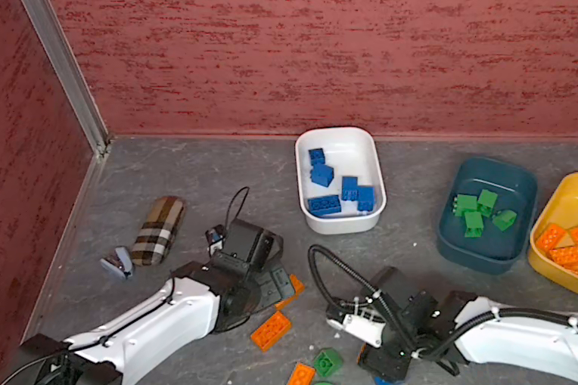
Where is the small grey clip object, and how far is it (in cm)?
(119, 265), 100.9 cm
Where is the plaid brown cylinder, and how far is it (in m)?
(169, 212), 1.068 m
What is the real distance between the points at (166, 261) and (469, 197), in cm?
60.5
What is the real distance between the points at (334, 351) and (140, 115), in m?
0.69
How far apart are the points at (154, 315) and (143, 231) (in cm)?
53.9
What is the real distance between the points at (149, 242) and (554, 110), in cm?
89.4
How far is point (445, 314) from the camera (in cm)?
66.6
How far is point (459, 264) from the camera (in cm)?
102.7
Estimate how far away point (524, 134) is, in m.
1.27
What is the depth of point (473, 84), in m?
1.15
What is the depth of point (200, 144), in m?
1.23
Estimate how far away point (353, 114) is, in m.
1.22
